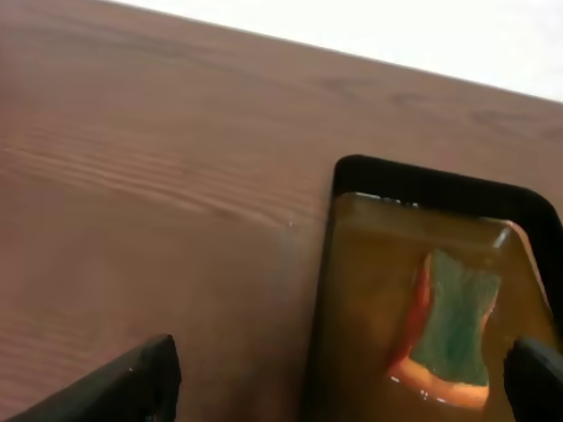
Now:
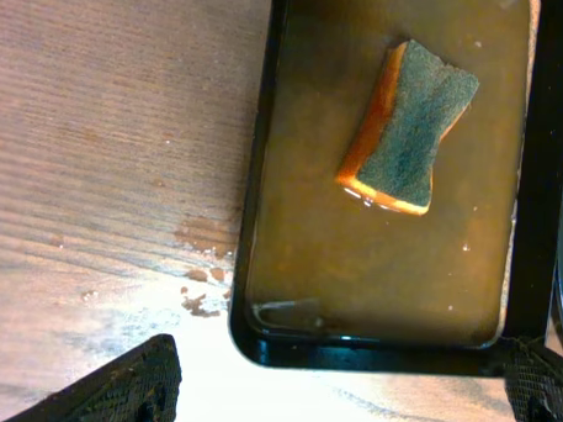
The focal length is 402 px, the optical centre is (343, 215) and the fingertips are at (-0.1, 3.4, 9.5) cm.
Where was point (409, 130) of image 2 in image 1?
[451, 315]
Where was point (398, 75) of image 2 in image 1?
[430, 275]
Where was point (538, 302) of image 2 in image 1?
out of view
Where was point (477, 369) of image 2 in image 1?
out of view
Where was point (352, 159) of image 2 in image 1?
[402, 346]
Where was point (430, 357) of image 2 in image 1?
out of view
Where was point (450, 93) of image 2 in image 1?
[478, 285]
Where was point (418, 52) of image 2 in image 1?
[443, 257]
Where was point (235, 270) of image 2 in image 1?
out of view
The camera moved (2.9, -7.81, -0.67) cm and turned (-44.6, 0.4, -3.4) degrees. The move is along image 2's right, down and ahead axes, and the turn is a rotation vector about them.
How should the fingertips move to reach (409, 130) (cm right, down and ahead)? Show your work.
Same point in image 1: (451, 315)
Lens distortion: small
Without the rotation = (451, 315) rotated by (44.6, -0.4, 3.4) degrees = (464, -15)
Shift in y = -15 - 130 = -145 px
Pixels from centre = -15 - 215 = -230 px
Depth = (focal length × move down - pixels from centre × move ahead) / shift = (402 × (-7.81) - (-230) × (-0.67)) / (-145) = (-3139.62 - 154.1) / (-145) = -3293.72 / (-145) = 22.7 cm
Right of the camera = (x - centre x) × depth / focal length = (409 - 343) × 22.7 / 402 = 3.7 cm
Down from the camera = (y - centre y) × depth / focal length = (130 - 215) × 22.7 / 402 = -4.8 cm
Offset = (right, down, depth) - fingertips = (3.7, -4.8, 22.7) - (-0.1, 3.4, 9.5) = (3.8, -8.2, 13.2) cm
Would the fingertips close on that exact spot? no
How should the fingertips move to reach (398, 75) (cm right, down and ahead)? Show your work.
Same point in image 1: (430, 275)
Lens distortion: small
Without the rotation = (430, 275) rotated by (44.6, -0.4, 3.4) degrees = (452, -71)
Shift in y = -71 - 75 = -146 px
Pixels from centre = -71 - 215 = -286 px
Depth = (focal length × move down - pixels from centre × move ahead) / shift = (402 × (-7.81) - (-286) × (-0.67)) / (-146) = (-3139.62 - 191.62) / (-146) = -3331.24 / (-146) = 22.8 cm
Right of the camera = (x - centre x) × depth / focal length = (398 - 343) × 22.8 / 402 = 3.1 cm
Down from the camera = (y - centre y) × depth / focal length = (75 - 215) × 22.8 / 402 = -7.9 cm
Offset = (right, down, depth) - fingertips = (3.1, -7.9, 22.8) - (-0.1, 3.4, 9.5) = (3.2, -11.3, 13.3) cm
Would the fingertips close on that exact spot? no
